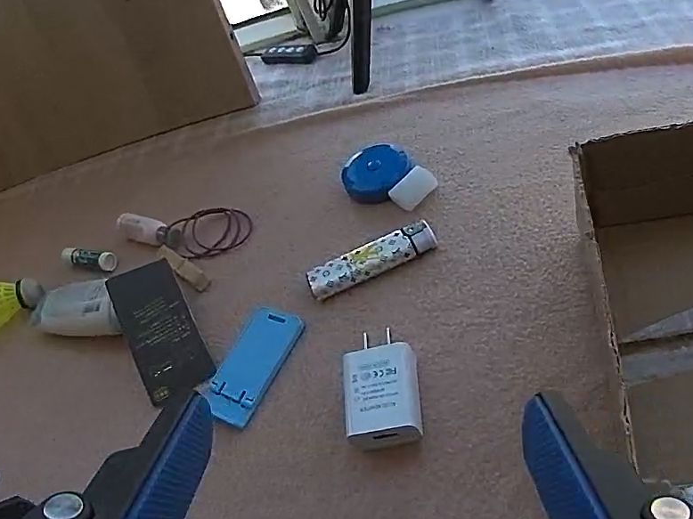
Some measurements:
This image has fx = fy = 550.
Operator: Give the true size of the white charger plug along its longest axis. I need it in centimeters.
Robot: 5.0 centimetres
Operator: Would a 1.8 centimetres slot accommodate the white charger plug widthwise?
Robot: no
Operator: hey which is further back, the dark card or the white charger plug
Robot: the dark card
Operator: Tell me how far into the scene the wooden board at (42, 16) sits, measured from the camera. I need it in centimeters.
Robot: 47.8 centimetres
